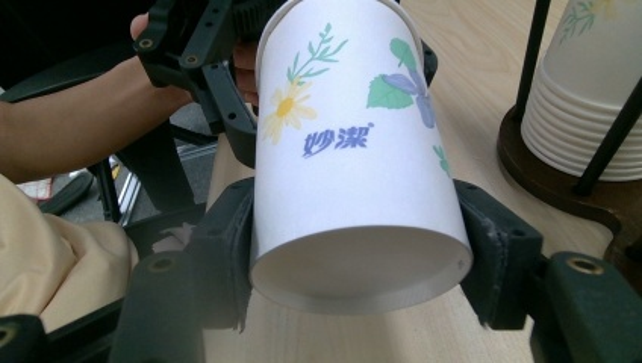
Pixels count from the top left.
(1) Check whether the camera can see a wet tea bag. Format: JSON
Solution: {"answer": false}
(2) Where along the depth axis is the surface at (243, 49), counting from the camera? (in inches) Format: JSON
Solution: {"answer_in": 7.2}
(3) Checking: how far is the flowered paper cup @ (356, 165) from my camera right now? (in inches) Format: JSON
Solution: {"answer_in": 2.7}
